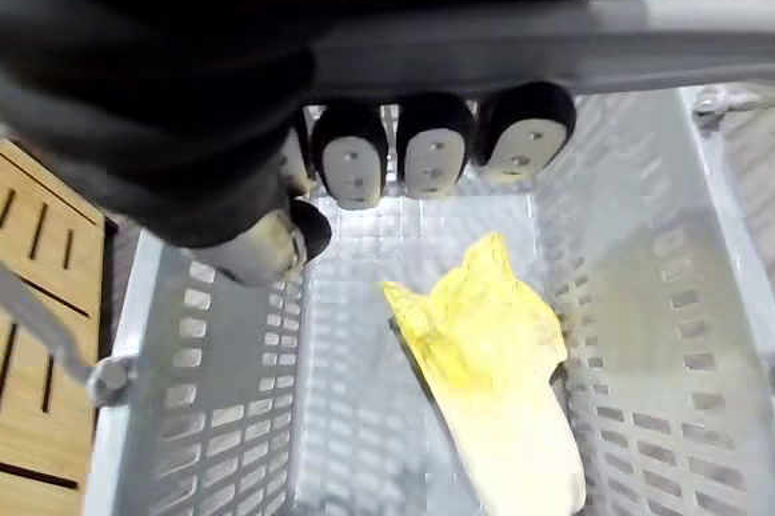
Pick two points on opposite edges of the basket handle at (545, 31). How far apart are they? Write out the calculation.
True size ~ 1.4 cm
Endpoints: (544, 3), (548, 79)
Size in the image = sqrt((548 - 544)**2 + (79 - 3)**2) = 76 px
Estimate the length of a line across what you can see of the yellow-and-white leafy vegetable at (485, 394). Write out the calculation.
True size ~ 10.0 cm
Endpoints: (442, 416), (565, 356)
Size in the image = sqrt((565 - 442)**2 + (416 - 356)**2) = 137 px
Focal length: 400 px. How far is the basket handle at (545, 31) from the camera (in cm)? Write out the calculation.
Distance = focal length * true size / size in the image = 400 * 1.4 / 76 = 7.4 cm
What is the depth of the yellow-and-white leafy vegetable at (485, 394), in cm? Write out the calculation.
Distance = focal length * true size / size in the image = 400 * 10.0 / 137 = 29.2 cm
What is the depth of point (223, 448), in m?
0.230
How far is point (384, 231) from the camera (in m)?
0.371
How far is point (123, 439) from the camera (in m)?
0.159
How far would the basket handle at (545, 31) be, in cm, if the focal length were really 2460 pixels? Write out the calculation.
Distance = focal length * true size / size in the image = 2460 * 1.4 / 76 = 45.3 cm
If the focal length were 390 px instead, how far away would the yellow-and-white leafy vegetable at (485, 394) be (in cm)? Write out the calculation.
Distance = focal length * true size / size in the image = 390 * 10.0 / 137 = 28.5 cm
